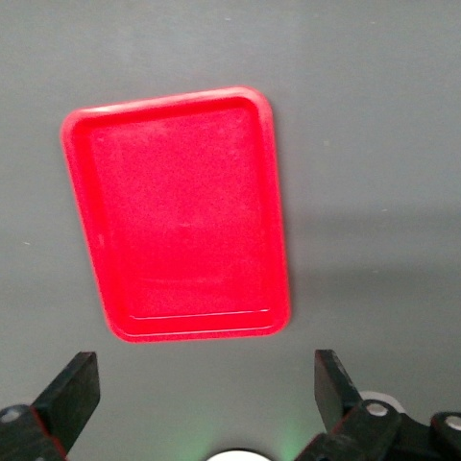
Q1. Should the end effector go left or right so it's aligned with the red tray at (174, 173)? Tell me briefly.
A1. Horizontally, the red tray at (174, 173) is offset from the gripper to the left.

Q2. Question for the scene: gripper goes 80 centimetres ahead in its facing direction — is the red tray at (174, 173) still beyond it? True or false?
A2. False.

